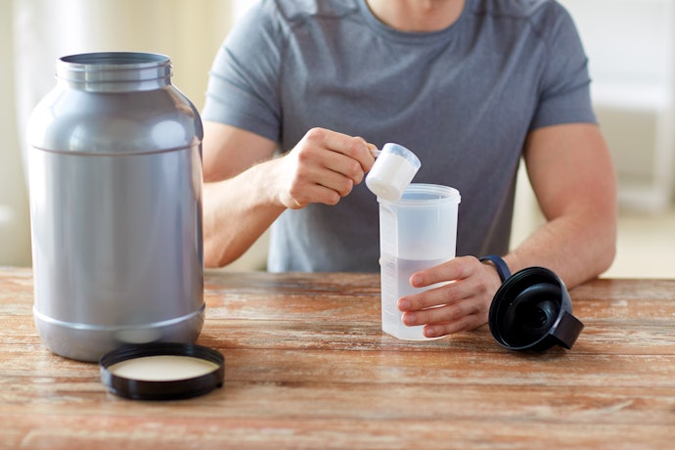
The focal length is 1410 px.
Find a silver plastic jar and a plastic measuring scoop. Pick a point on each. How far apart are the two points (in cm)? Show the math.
Silver plastic jar: at (116, 205), depth ≈ 129.0 cm
Plastic measuring scoop: at (392, 171), depth ≈ 133.7 cm
Gap in the image plane ≈ 25.6 cm
Depth gap = 133.7 - 129.0 = 4.7 cm
Total distance = √(gap in the image plane² + depth gap²) = √(25.6² + 4.7²) = 26.0 cm
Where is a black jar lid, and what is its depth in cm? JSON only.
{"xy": [161, 371], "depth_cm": 130.0}
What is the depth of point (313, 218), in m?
1.949
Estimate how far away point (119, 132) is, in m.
1.273
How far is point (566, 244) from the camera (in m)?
1.724
